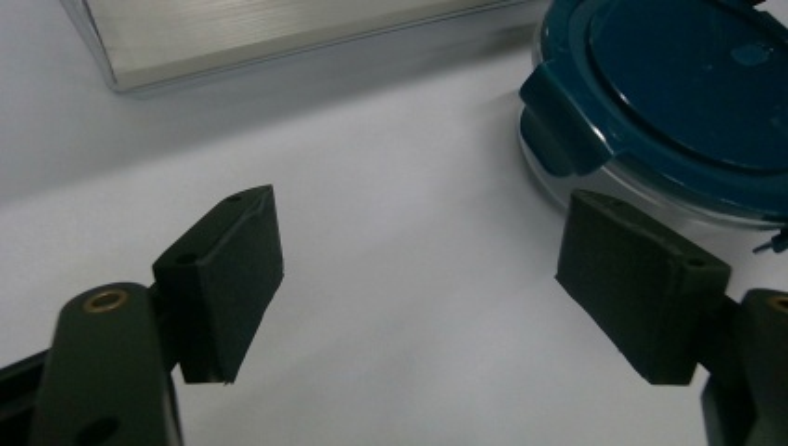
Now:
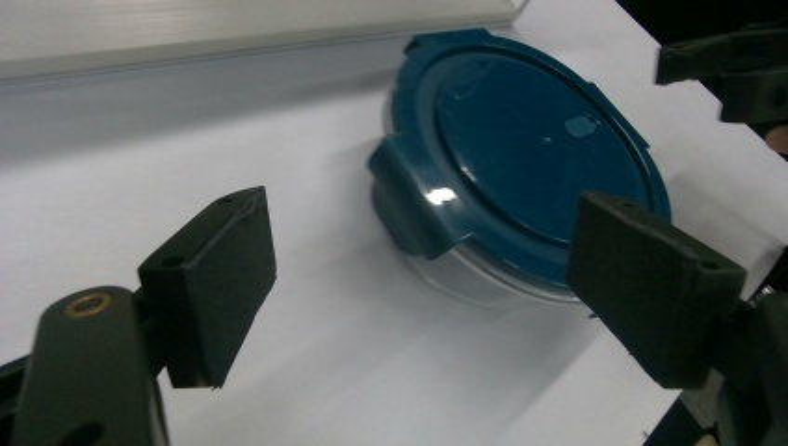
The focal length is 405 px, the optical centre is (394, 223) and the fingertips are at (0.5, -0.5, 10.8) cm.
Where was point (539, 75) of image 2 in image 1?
[699, 6]
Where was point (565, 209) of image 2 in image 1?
[734, 134]
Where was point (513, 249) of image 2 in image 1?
[673, 165]
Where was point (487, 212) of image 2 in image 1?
[643, 132]
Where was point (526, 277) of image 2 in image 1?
[688, 193]
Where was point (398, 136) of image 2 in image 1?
[551, 62]
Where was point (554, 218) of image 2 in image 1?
[719, 141]
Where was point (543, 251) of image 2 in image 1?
[707, 171]
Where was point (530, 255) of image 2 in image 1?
[692, 172]
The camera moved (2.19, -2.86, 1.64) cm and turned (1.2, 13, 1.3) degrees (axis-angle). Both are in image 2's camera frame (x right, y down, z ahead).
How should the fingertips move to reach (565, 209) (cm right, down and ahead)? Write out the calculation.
In image 1: (734, 134)
Lens distortion: small
With the camera's turn undone = (734, 134) rotated by (-1.2, -13, -1.3) degrees = (598, 149)
Shift in y = 149 - 209 = -60 px
Pixels from centre = 149 - 223 = -74 px
Depth = (focal length * move down - pixels from centre * move ahead) / shift = (405 * (-2.86) - (-74) * 1.64) / (-60) = (-1158.3 - (-121.36)) / (-60) = -1036.94 / (-60) = 17.3 cm
Right of the camera = (x - centre x) * depth / focal length = (565 - 394) * 17.3 / 405 = 7.3 cm
Down from the camera = (y - centre y) * depth / focal length = (209 - 223) * 17.3 / 405 = -0.6 cm
From the fingertips = (right, down, depth) - fingertips = (7.3, -0.6, 17.3) - (0.5, -0.5, 10.8) = (6.8, -0.1, 6.5) cm
If I closed now, would that point be between the fingertips? no
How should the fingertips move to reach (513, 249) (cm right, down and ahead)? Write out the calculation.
In image 1: (673, 165)
Lens distortion: small
With the camera's turn undone = (673, 165) rotated by (-1.2, -13, -1.3) degrees = (552, 175)
Shift in y = 175 - 249 = -74 px
Pixels from centre = 175 - 223 = -48 px
Depth = (focal length * move down - pixels from centre * move ahead) / shift = (405 * (-2.86) - (-48) * 1.64) / (-74) = (-1158.3 - (-78.72)) / (-74) = -1079.58 / (-74) = 14.6 cm
Right of the camera = (x - centre x) * depth / focal length = (513 - 394) * 14.6 / 405 = 4.3 cm
Down from the camera = (y - centre y) * depth / focal length = (249 - 223) * 14.6 / 405 = 0.9 cm
From the fingertips = (right, down, depth) - fingertips = (4.3, 0.9, 14.6) - (0.5, -0.5, 10.8) = (3.8, 1.4, 3.8) cm
If I closed now, would that point be between the fingertips? no
